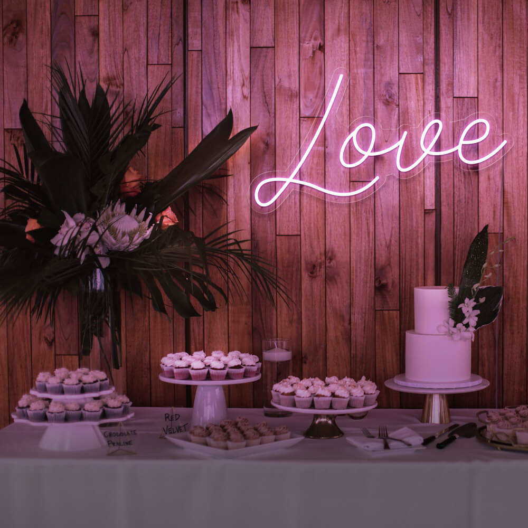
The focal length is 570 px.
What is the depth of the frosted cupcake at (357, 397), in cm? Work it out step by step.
Endpoints: (357, 386), (357, 408)
Real size ≈ 7.1 cm
Size in the image = 408 − 386 = 22 px
Distance from the camera = focal length × real size ÷ size in the image = 570 × 7.1 ÷ 22 = 184.0 cm
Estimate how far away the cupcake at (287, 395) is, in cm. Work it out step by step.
Endpoints: (286, 384), (287, 406)
Real size ≈ 7.7 cm
Size in the image = √((287 − 286)² + (406 − 384)²) = 22 px
Distance from the camera = focal length × real size ÷ size in the image = 570 × 7.7 ÷ 22 = 199.5 cm
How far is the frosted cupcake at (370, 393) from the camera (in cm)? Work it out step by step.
Endpoints: (369, 380), (372, 405)
Real size ≈ 8.4 cm
Size in the image = √((372 − 369)² + (405 − 380)²) = 25 px
Distance from the camera = focal length × real size ÷ size in the image = 570 × 8.4 ÷ 25 = 191.5 cm
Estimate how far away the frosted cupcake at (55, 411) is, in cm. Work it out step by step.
Endpoints: (55, 400), (55, 422)
Real size ≈ 6.7 cm
Size in the image = 422 − 400 = 22 px
Distance from the camera = focal length × real size ÷ size in the image = 570 × 6.7 ÷ 22 = 173.6 cm
